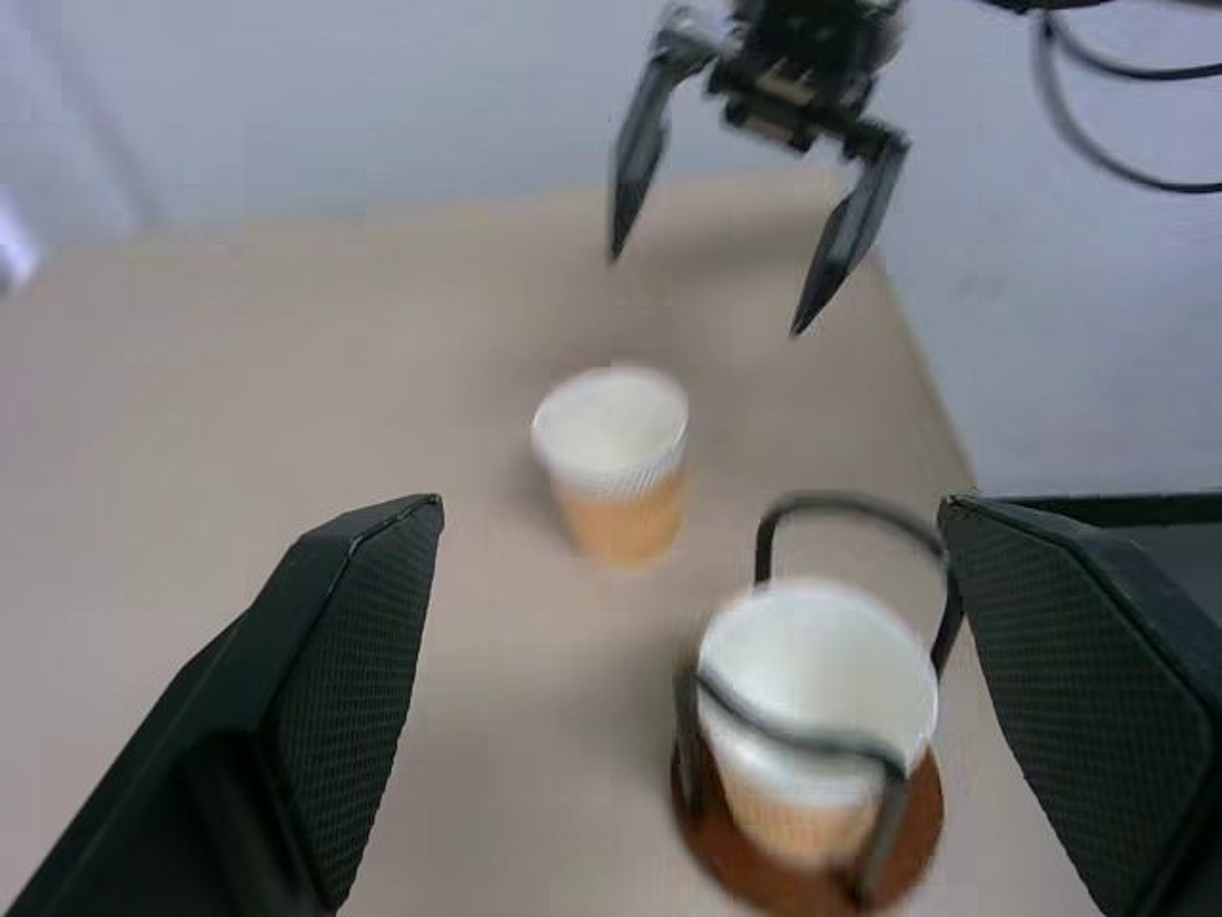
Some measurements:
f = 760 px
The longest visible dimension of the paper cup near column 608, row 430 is 9.9 cm.
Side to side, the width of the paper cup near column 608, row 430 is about 6.4 cm.
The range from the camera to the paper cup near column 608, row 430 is 38.3 cm.
